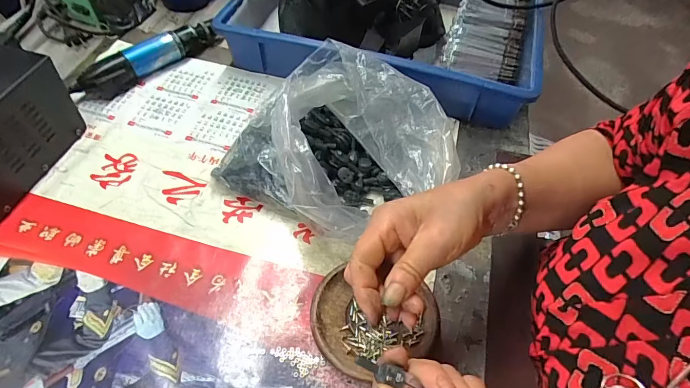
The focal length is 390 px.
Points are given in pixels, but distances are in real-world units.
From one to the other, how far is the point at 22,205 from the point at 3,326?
135mm

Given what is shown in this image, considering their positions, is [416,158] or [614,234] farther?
[416,158]

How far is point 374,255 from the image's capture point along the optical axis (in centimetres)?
27.4

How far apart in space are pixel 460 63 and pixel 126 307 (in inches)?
19.40

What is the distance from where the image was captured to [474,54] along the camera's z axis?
0.534 metres

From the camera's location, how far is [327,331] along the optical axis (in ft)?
1.161

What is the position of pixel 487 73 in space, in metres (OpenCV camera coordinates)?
(0.195, -0.165, 0.530)

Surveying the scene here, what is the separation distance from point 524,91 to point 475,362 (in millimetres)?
307

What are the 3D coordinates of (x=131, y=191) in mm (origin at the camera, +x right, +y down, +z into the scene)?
(-245, -3, 444)

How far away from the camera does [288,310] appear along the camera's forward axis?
37.5 cm

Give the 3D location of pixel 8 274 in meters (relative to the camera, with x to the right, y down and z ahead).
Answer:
(-0.331, 0.080, 0.382)

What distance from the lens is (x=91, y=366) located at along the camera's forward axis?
13.34 inches

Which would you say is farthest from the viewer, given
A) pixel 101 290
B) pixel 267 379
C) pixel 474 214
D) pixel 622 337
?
pixel 101 290

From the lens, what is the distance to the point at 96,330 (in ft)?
1.169

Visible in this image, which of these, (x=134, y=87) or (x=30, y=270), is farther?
(x=134, y=87)

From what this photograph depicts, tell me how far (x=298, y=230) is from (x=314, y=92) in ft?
0.497

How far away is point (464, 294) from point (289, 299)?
17.6cm

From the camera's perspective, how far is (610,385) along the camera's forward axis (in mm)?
213

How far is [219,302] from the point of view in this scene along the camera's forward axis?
0.379 m

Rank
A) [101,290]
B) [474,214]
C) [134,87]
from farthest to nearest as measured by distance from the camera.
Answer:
[134,87] → [101,290] → [474,214]

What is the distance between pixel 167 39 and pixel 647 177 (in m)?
0.566

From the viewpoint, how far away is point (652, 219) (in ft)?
0.724

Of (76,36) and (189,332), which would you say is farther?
(76,36)
